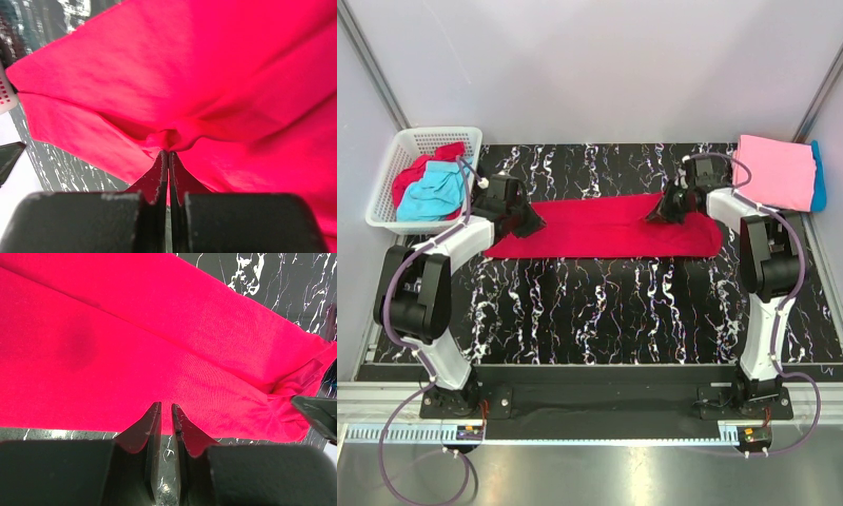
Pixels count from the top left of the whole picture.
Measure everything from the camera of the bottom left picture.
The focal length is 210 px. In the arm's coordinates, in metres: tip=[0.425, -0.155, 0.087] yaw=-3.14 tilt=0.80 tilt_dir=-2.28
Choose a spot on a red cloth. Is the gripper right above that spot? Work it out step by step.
Red cloth: at (158, 332)
Spot straight below the gripper: (128, 384)
Gap right in the image ≈ 0.034 m
Gap up in the image ≈ 0.049 m
Image right, in the arm's axes = (cos(yaw), sin(yaw)) = (cos(-3.14), sin(-3.14)) = (-1.000, -0.002)
Image up, in the arm's axes = (-sin(yaw), cos(yaw)) = (0.002, -1.000)
Move = gap right · image right + gap up · image up = 0.034 · (-1.000, -0.002) + 0.049 · (0.002, -1.000) = (-0.034, -0.049) m
Goal = tip + move = (0.425, -0.155) + (-0.034, -0.049) = (0.391, -0.204) m
Distance to move = √((-0.034)² + (-0.049)²) = 0.060 m
Lined up (within 0.02 m)? 0.060 ≥ 0.02, so no
